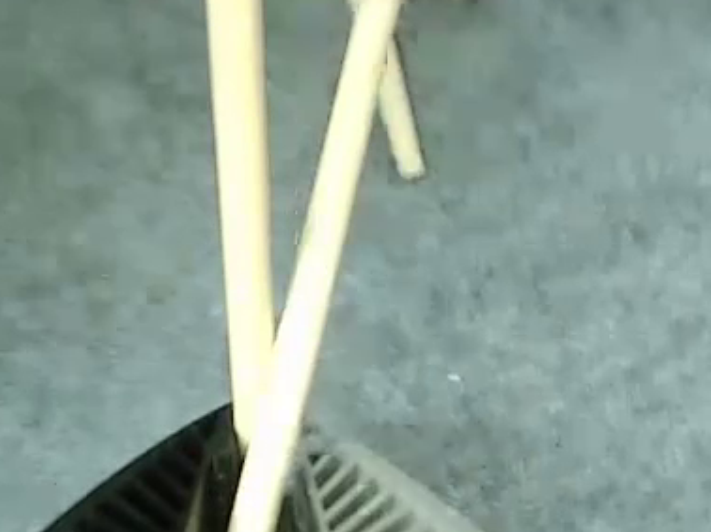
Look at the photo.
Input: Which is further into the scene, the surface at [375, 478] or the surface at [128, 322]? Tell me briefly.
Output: Farther: the surface at [128, 322]
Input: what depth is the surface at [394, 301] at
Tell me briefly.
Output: Roughly 16.0 cm from the viewpoint.
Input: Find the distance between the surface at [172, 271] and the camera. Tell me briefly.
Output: Roughly 16.2 cm from the viewpoint.
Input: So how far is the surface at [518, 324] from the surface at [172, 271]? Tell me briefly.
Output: Roughly 6.6 cm.
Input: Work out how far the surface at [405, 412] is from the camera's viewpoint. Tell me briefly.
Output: 16.6 cm or so.
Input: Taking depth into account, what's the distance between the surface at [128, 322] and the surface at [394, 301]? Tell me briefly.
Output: Straight line: 5.3 cm.
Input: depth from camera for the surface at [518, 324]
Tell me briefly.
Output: Approximately 16.0 cm.
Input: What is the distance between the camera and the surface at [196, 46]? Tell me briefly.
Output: Depth: 14.8 cm.
